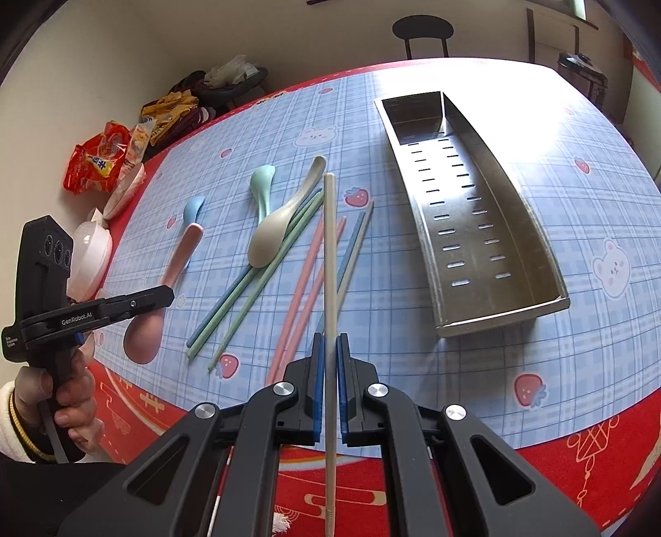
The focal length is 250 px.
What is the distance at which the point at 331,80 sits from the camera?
41.8 cm

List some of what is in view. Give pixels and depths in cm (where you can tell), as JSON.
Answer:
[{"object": "white lidded bowl", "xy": [93, 252]}, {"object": "blue chopstick", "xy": [353, 239], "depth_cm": 22.4}, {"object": "beige spoon", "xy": [281, 223], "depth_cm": 24.7}, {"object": "steel utensil tray", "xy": [537, 231], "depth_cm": 13.3}, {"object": "stool", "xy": [421, 30]}, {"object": "beige chopstick", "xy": [329, 247], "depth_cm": 13.3}]

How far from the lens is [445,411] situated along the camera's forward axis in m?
0.067

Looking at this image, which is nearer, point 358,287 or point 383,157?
point 358,287

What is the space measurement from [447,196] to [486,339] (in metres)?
0.136

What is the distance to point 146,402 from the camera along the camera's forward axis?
23.4 cm

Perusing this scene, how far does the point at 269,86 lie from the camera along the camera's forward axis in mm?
1011

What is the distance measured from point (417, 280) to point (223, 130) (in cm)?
53.3

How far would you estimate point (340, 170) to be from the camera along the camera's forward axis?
27.7cm

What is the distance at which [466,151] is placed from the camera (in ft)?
0.748

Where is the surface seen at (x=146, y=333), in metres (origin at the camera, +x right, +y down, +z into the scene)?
(-0.157, 0.051, 0.176)

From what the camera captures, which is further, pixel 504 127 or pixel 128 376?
pixel 128 376

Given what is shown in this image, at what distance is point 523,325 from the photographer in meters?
0.147

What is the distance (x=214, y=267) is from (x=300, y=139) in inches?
8.66

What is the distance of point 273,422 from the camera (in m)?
0.065

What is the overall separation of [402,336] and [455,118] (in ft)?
0.824

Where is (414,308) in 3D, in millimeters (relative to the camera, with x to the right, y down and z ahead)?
(66, 25, 185)

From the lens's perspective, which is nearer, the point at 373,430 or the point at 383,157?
the point at 373,430
